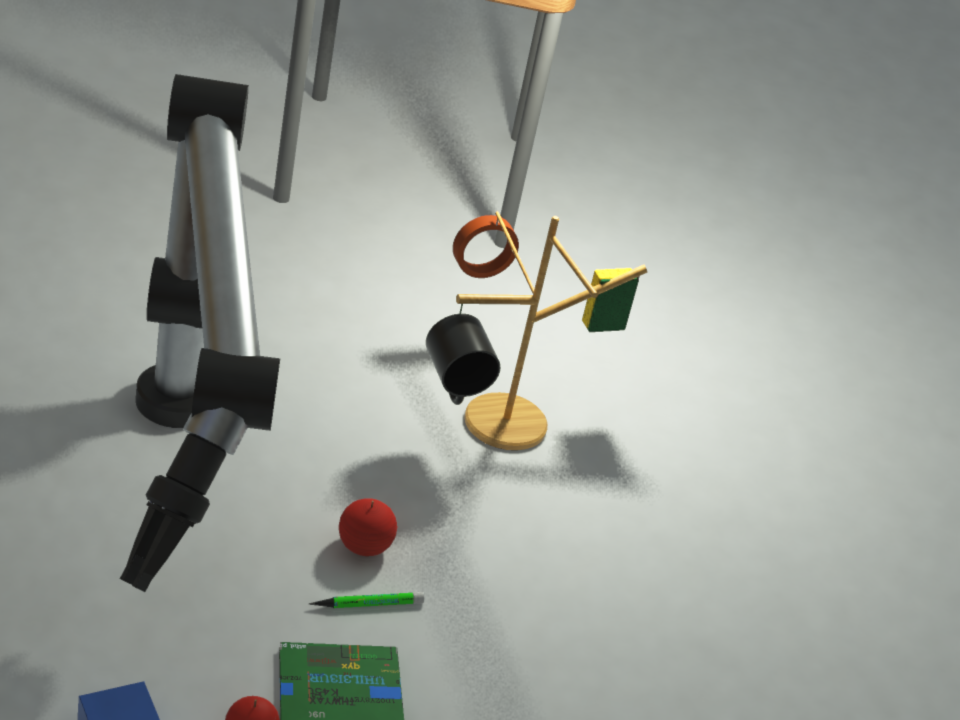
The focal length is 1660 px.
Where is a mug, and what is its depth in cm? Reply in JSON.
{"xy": [462, 356], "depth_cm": 229.7}
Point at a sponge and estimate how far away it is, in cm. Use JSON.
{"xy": [609, 303], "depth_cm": 232.7}
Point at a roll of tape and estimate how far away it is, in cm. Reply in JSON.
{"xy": [472, 231], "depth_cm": 238.4}
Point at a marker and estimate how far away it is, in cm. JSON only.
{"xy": [372, 600], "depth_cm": 205.6}
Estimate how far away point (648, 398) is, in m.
2.522
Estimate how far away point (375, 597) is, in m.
2.058
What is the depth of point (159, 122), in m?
2.920
